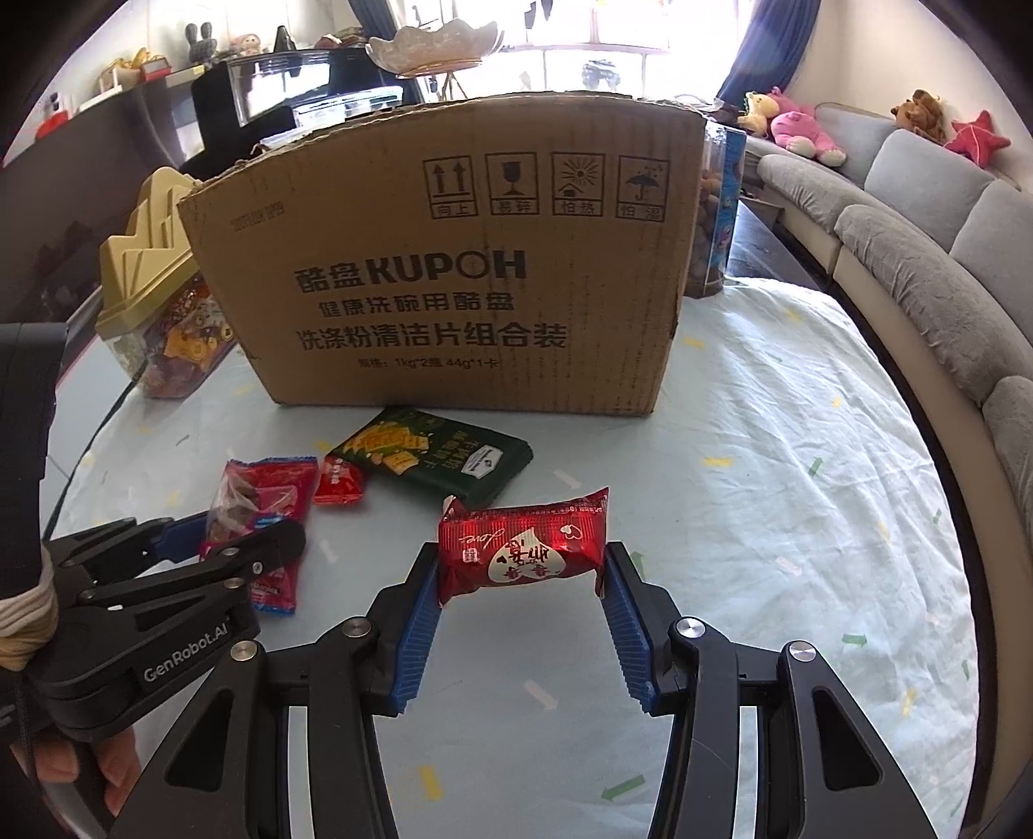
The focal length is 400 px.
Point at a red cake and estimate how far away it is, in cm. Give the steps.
Pixel: (523, 546)
Edges: (438, 554), (605, 538)
Size in the image = sqrt((605 - 438)^2 + (554 - 538)^2) = 168 px
Real size: about 4.6 cm
Distance from the camera = focal length * real size / size in the image = 400 * 4.6 / 168 = 11.0 cm
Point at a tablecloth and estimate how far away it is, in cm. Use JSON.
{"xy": [807, 452], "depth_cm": 17.8}
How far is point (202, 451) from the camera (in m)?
0.205
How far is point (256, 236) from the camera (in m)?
0.125
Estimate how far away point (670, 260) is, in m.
0.125
